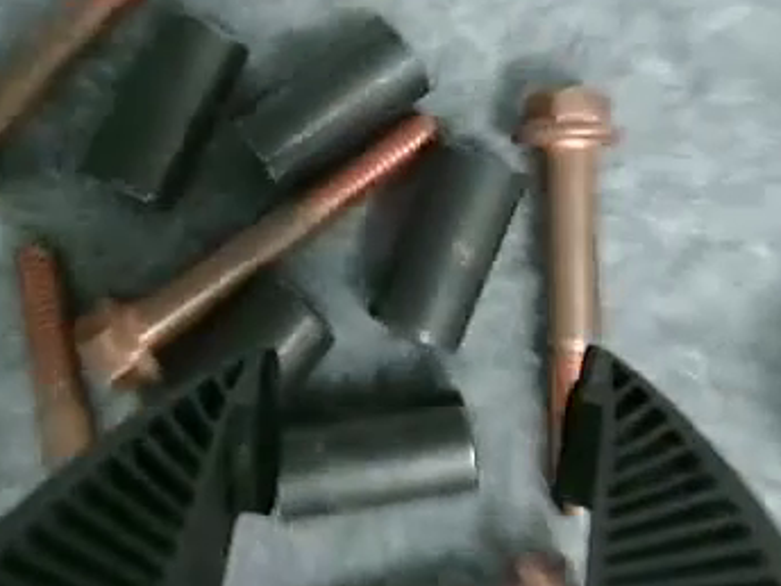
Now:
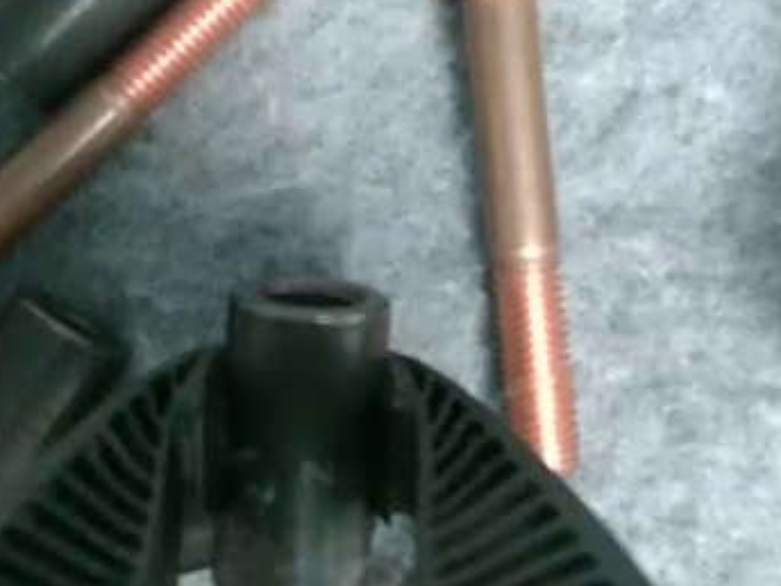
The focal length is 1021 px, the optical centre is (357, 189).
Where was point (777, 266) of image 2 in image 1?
out of view
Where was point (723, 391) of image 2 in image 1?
hidden
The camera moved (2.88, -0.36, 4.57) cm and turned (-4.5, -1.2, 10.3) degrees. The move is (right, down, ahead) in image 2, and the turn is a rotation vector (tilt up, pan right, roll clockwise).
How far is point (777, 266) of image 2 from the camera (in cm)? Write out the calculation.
Same point in image 1: out of view, so can't triangulate
Estimated depth ≈ 13.6 cm
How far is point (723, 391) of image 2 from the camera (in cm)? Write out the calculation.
Same point in image 1: hidden, so can't triangulate
Estimated depth ≈ 13.4 cm
